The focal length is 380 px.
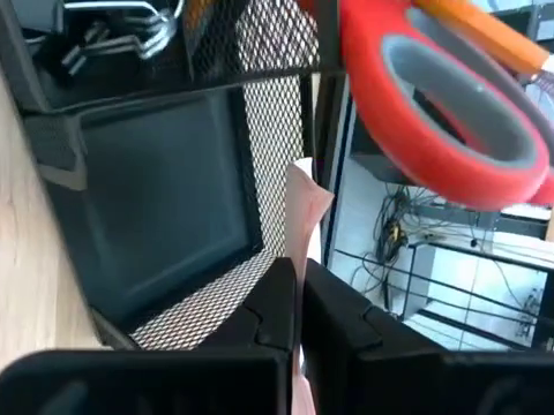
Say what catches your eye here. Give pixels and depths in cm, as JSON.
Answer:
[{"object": "orange pencil", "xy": [509, 46], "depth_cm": 10.0}]

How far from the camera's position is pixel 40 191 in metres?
0.140

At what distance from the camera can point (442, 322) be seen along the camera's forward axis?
2.686 m

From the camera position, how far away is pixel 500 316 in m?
2.476

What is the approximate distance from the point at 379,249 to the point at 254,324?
7.848ft

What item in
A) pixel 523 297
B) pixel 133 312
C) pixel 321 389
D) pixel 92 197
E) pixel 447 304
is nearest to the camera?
pixel 321 389

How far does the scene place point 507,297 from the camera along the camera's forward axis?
2427 mm

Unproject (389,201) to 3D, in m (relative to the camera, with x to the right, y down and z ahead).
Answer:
(0.693, -0.039, 2.358)

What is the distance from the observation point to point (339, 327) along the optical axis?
0.218 feet

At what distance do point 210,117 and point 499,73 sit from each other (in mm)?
133

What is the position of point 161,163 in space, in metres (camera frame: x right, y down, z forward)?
(-0.056, -0.021, 0.177)

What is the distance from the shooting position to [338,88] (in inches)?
9.85

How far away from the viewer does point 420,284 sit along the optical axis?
2693 millimetres

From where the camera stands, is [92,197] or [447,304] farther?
[447,304]

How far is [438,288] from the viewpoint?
105.76 inches

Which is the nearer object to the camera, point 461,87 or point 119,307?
point 461,87

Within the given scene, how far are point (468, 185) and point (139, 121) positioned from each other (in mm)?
140
